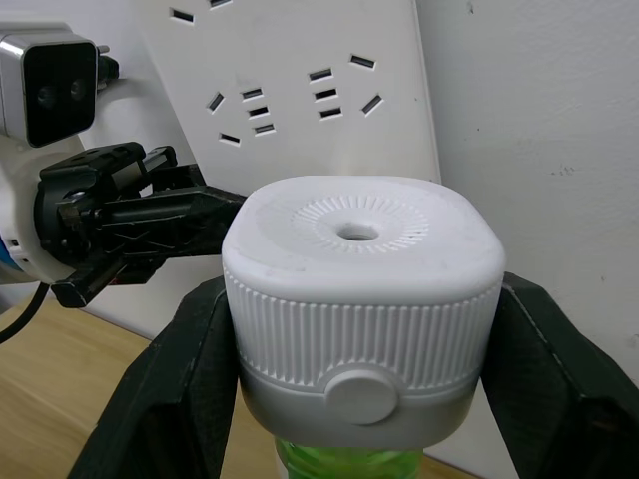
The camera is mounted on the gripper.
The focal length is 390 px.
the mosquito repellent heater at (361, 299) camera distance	2.5 inches.
